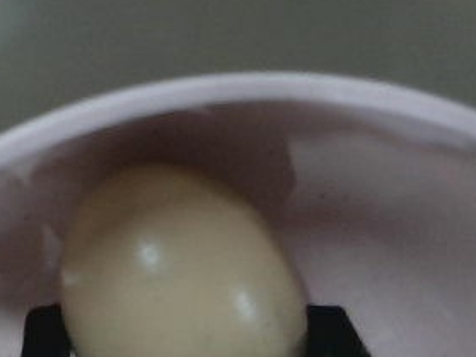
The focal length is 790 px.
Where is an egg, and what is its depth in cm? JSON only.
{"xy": [185, 299], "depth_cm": 13.6}
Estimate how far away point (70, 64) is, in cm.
16.3
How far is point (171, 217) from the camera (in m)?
0.142
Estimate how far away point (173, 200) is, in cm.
14.5
